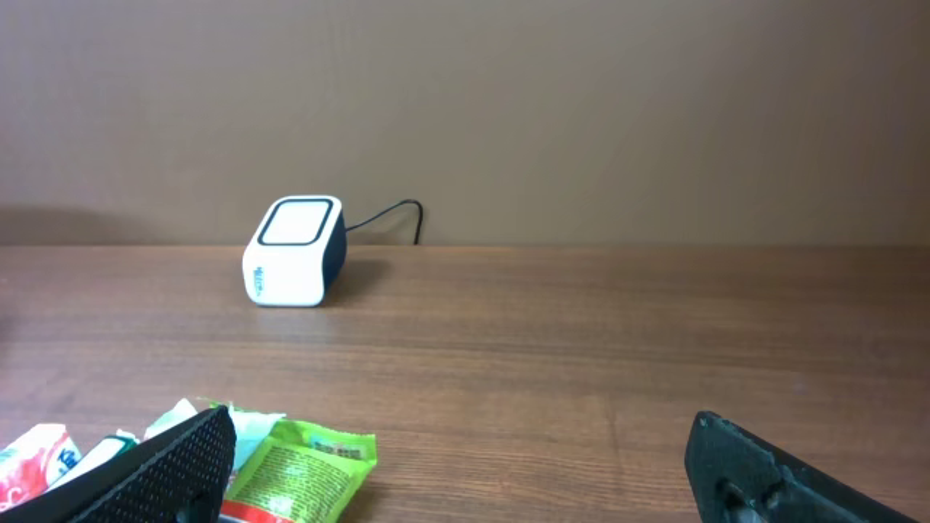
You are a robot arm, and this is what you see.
Question: Figure out the three-component gripper-frame offset to the green plastic packet.
a. 9 cm left, 15 cm down, 12 cm forward
b. 9 cm left, 15 cm up, 12 cm forward
c. 9 cm right, 15 cm up, 12 cm forward
d. 9 cm right, 15 cm down, 12 cm forward
Answer: a.

